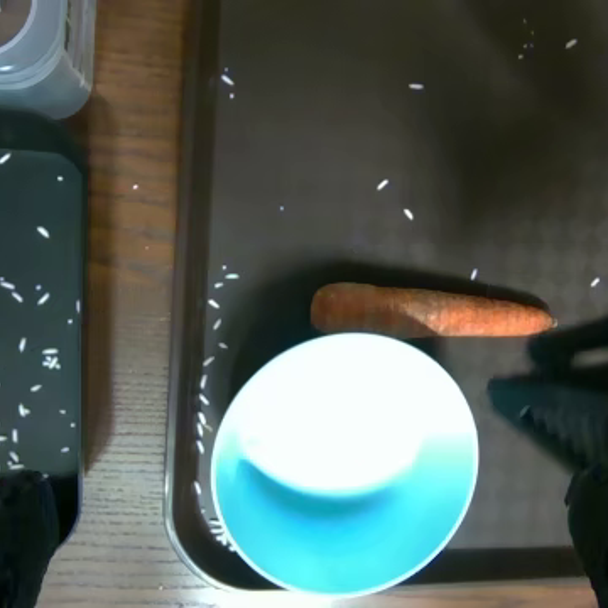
Question: Across, is the carrot stick seen at <399, 313> bigger than 0.05 m? True or false?
Answer: False.

Question: Let me check the distance from the carrot stick seen at <399, 313> to the bowl seen at <343, 461>. Reply in plain English.
Answer: Around 0.082 m, point to point.

